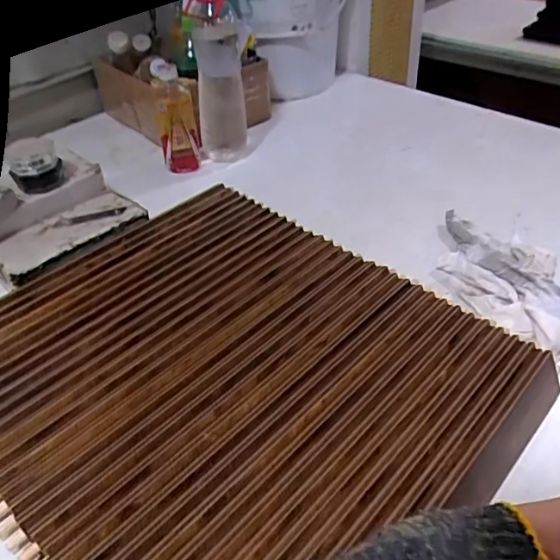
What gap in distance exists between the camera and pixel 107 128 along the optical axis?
1.054 m

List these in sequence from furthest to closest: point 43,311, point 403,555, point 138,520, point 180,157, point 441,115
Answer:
point 441,115
point 180,157
point 43,311
point 138,520
point 403,555

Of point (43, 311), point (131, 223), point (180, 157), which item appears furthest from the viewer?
point (180, 157)

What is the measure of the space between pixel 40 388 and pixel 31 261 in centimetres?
20.5

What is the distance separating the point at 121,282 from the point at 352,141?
60.1 cm

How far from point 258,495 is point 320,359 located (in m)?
0.157

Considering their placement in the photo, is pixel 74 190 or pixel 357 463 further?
pixel 74 190

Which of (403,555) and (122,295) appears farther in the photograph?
(122,295)

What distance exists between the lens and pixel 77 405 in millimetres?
506

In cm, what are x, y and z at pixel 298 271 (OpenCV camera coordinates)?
(2.3, -1.0, 63.8)

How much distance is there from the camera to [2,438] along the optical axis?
1.576 ft

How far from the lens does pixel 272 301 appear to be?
60.5cm

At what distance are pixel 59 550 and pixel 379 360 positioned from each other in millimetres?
330

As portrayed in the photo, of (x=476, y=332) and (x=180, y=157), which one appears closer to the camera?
(x=476, y=332)

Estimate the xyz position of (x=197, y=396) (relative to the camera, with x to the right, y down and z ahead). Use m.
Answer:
(-0.081, 0.115, 0.507)

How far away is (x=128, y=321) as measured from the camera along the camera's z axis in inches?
23.47

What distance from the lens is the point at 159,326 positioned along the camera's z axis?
22.96 inches

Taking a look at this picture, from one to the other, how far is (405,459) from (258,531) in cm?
14.1

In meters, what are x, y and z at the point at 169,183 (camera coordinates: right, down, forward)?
(-0.205, -0.180, 0.952)

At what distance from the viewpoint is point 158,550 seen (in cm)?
39.8

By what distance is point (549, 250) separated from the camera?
71.2 centimetres

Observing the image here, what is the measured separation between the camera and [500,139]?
105.0 centimetres

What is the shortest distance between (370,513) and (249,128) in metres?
0.810
